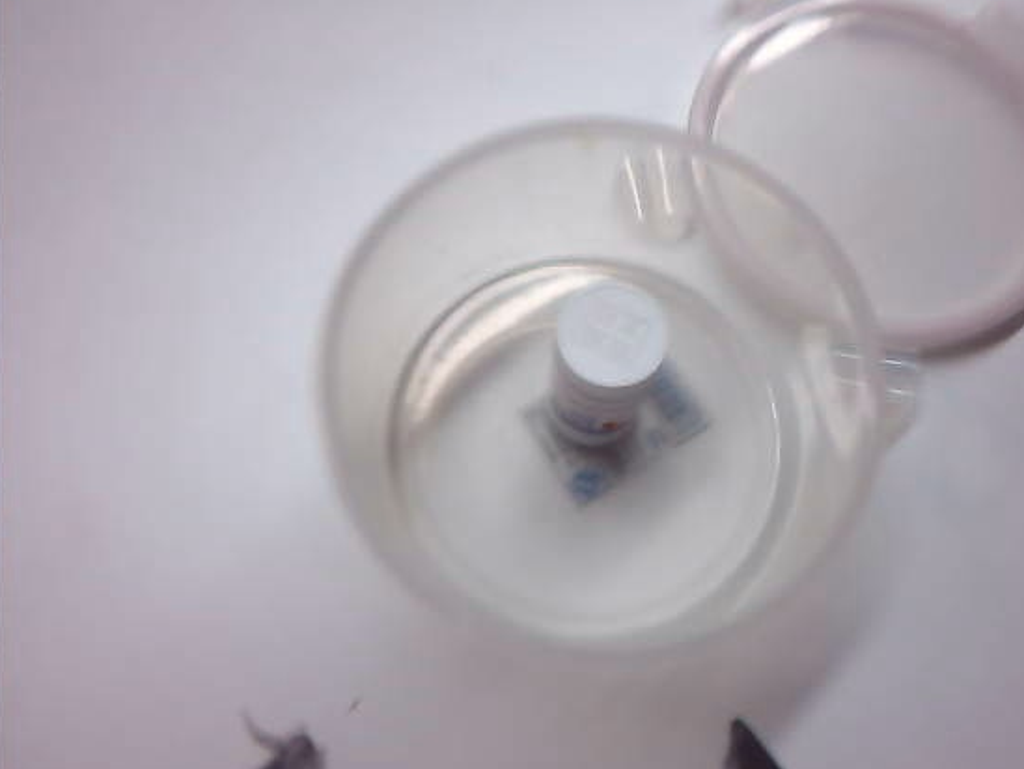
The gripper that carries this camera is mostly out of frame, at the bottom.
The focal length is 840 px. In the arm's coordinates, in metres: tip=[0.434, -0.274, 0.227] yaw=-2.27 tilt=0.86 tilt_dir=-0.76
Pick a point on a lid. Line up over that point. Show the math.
Lid: at (905, 118)
Going straight down, the gripper lands at: (528, 742)
Error right in the picture ~ 0.141 m
Error up in the picture ~ 0.240 m
Picture right, in the arm's axes = (cos(yaw), sin(yaw)) = (cos(-2.27), sin(-2.27)) = (-0.644, -0.765)
Picture up, in the arm's axes = (-sin(yaw), cos(yaw)) = (0.765, -0.644)
Move = error right * picture right + error up * picture up = 0.141 * (-0.644, -0.765) + 0.240 * (0.765, -0.644) = (0.093, -0.262) m
Goal = tip + move = (0.434, -0.274) + (0.093, -0.262) = (0.527, -0.536) m
Distance to move = sqrt(0.093**2 + (-0.262)**2) = 0.278 m
Already lined up (within 0.02 m)? 0.278 >= 0.02, so no
